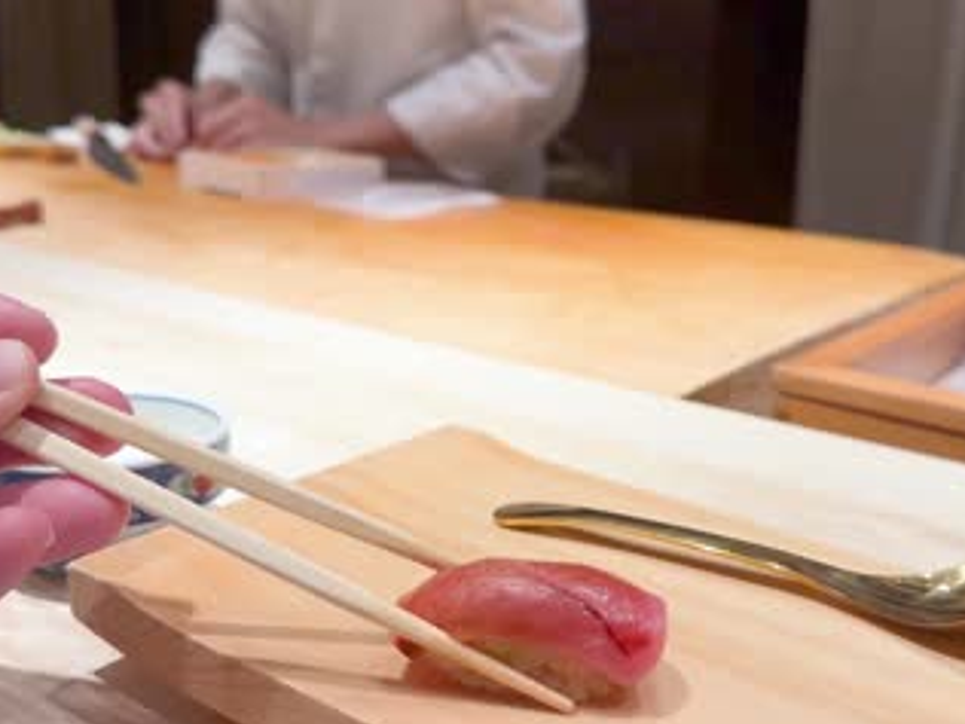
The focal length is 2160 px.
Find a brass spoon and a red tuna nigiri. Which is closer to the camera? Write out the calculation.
Brass spoon: at (881, 597), depth ≈ 53.6 cm
Red tuna nigiri: at (542, 624), depth ≈ 48.7 cm
Comparison: 48.7 < 53.6
Answer: red tuna nigiri
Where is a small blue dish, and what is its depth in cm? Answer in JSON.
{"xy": [145, 462], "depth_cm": 57.2}
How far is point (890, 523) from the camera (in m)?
0.615
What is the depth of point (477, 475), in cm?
60.2
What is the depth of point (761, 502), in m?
0.628
